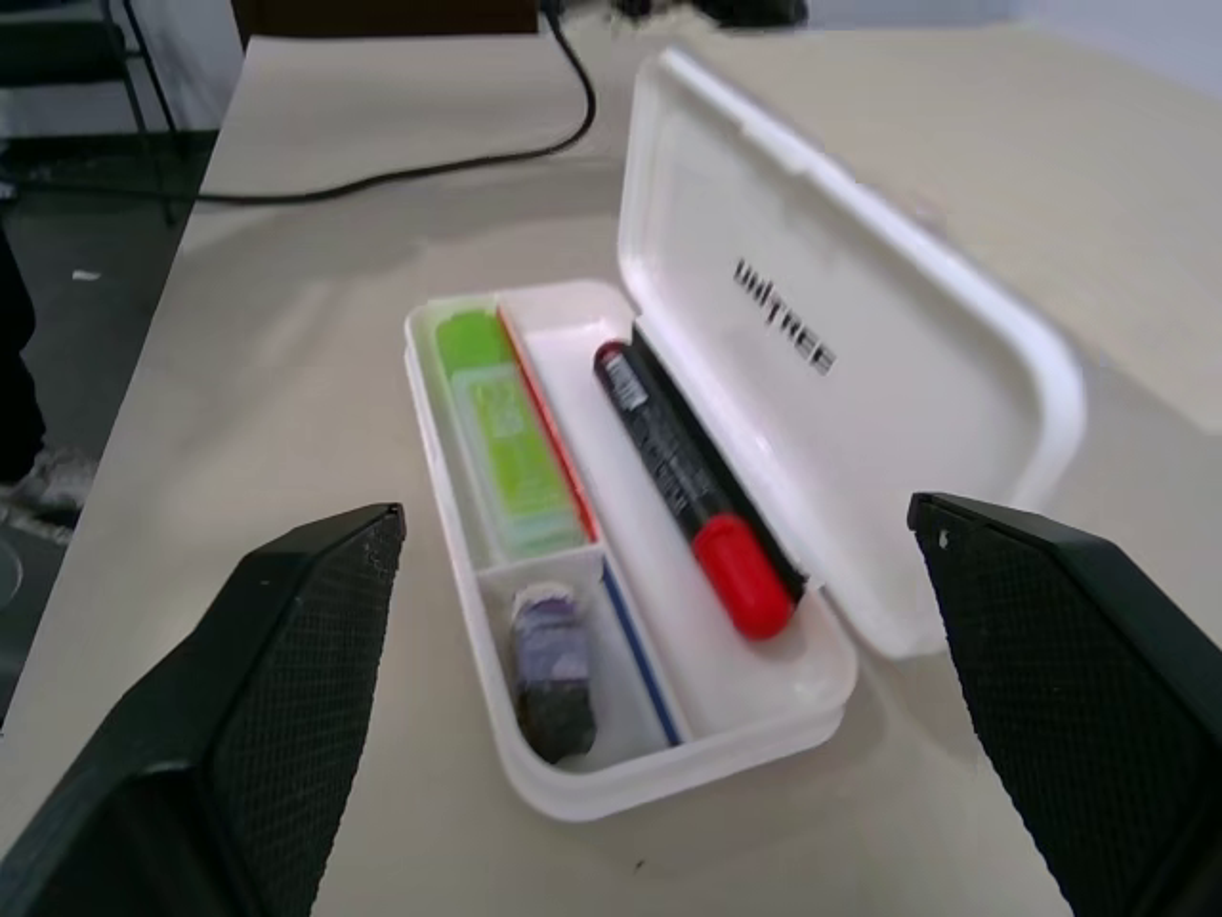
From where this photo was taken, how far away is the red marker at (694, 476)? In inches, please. Close to 8.1 inches.
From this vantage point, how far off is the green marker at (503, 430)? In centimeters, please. About 22.5 centimeters from the camera.
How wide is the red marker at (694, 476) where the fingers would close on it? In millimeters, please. Probably around 15 millimeters.
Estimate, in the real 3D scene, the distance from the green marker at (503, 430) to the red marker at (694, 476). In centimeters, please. approx 5.9 centimeters
